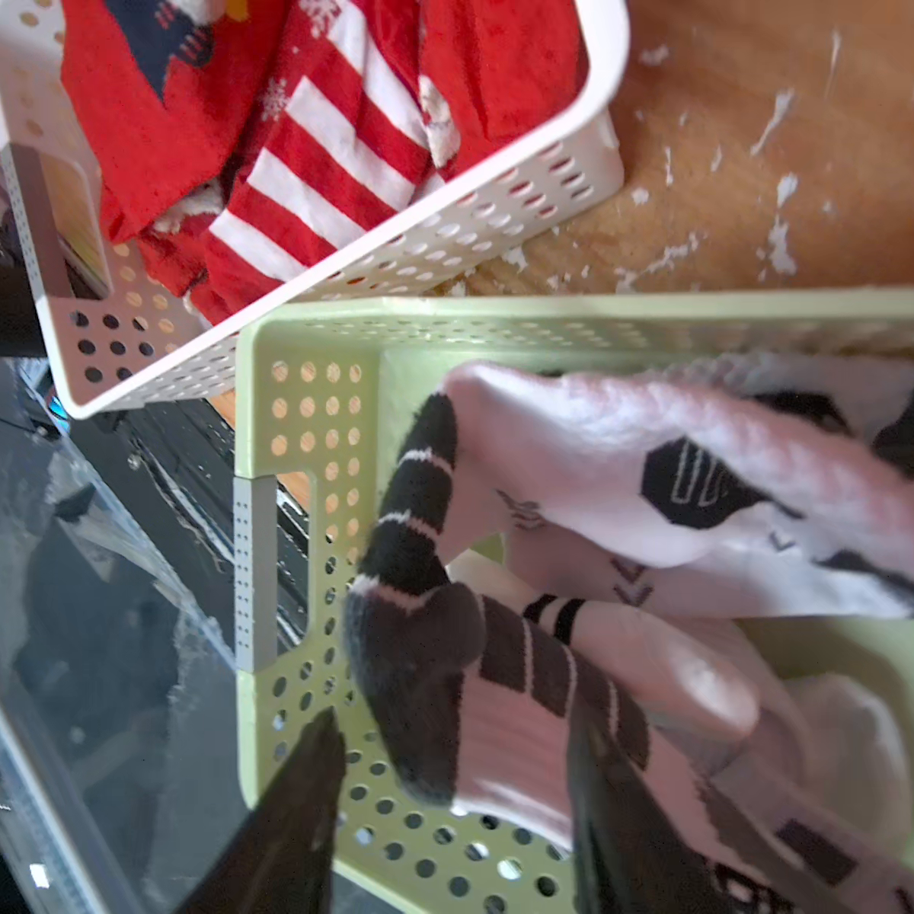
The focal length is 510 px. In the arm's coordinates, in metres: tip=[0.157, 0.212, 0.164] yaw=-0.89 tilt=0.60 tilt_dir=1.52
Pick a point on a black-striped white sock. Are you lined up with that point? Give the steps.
Black-striped white sock: at (420, 656)
Spot straight below the gripper: (543, 630)
Error right in the picture ≈ -0.014 m
Error up in the picture ≈ 0.008 m, after correcting for the viewing angle (in raw pixels, the point is below the landing spot)
Picture right, in the arm's axes = (cos(yaw), sin(yaw)) = (cos(-0.89), sin(-0.89)) = (0.629, -0.777)
Picture up, in the arm's axes = (-sin(yaw), cos(yaw)) = (0.777, 0.629)
Move = error right × picture right + error up × picture up = -0.014 × (0.629, -0.777) + 0.008 × (0.777, 0.629) = (-0.003, 0.016) m
New position = tip + move = (0.157, 0.212) + (-0.003, 0.016) = (0.154, 0.228) m
Distance to move = √((-0.003)² + 0.016²) = 0.016 m
Lined up (within 0.02 m)? 0.016 < 0.02, so yes
